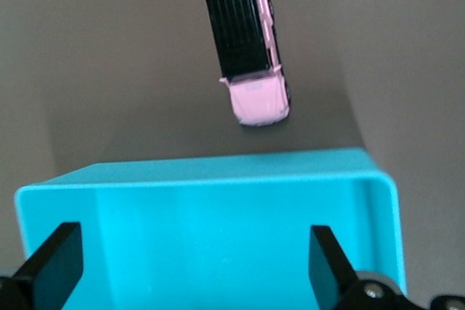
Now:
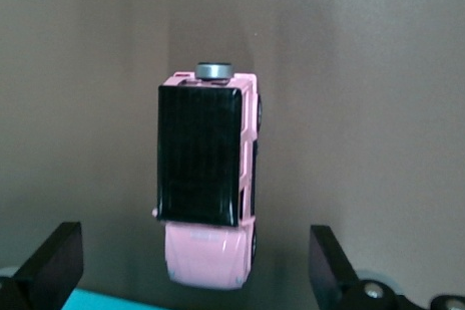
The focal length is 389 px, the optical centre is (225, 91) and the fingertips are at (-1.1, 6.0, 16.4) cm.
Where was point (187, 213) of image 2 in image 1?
[239, 67]
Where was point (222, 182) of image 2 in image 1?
[254, 42]
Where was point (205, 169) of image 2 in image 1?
[243, 38]
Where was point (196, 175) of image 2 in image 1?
[239, 43]
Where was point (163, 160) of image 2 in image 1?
[218, 39]
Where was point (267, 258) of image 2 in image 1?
[300, 105]
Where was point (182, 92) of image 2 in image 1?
out of view
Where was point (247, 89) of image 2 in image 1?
out of view
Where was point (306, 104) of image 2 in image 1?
out of view
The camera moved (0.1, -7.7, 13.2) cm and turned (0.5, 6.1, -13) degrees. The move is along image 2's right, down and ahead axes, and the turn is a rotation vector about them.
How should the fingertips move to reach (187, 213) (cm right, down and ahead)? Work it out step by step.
In image 1: (239, 67)
Lens distortion: small
Corrected for the turn = (239, 67) rotated by (-0.5, -6.1, 13) degrees = (203, 69)
Parallax in y = 69 - 213 = -144 px
Pixels from centre = 69 - 91 = -22 px
Depth = (focal length * move down - pixels from centre * move ahead) / parallax = (389 * (-7.7) - (-22) * 13.2) / (-144) = (-2995.3 - (-290.4)) / (-144) = -2704.9 / (-144) = 18.8 cm
Right of the camera = (x - centre x) * depth / focal length = (187 - 225) * 18.8 / 389 = -1.8 cm
Down from the camera = (y - centre y) * depth / focal length = (213 - 91) * 18.8 / 389 = 5.9 cm
Offset = (right, down, depth) - fingertips = (-1.8, 5.9, 18.8) - (-1.1, 6.0, 16.4) = (-0.7, -0.1, 2.4) cm
Is that point where the fingertips would close? no
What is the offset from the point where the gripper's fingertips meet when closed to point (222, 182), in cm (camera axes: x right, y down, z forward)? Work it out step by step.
In image 1: (254, 42)
Lens distortion: small
Corrected for the turn = (254, 42) rotated by (-0.5, -6.1, 13) degrees = (223, 49)
Parallax in y = 49 - 182 = -133 px
Pixels from centre = 49 - 91 = -42 px
Depth = (focal length * move down - pixels from centre * move ahead) / parallax = (389 * (-7.7) - (-42) * 13.2) / (-133) = (-2995.3 - (-554.4)) / (-133) = -2440.9 / (-133) = 18.4 cm
Right of the camera = (x - centre x) * depth / focal length = (222 - 225) * 18.4 / 389 = -0.1 cm
Down from the camera = (y - centre y) * depth / focal length = (182 - 91) * 18.4 / 389 = 4.3 cm
Offset = (right, down, depth) - fingertips = (-0.1, 4.3, 18.4) - (-1.1, 6.0, 16.4) = (1.0, -1.7, 2.0) cm
Is that point where the fingertips would close? no
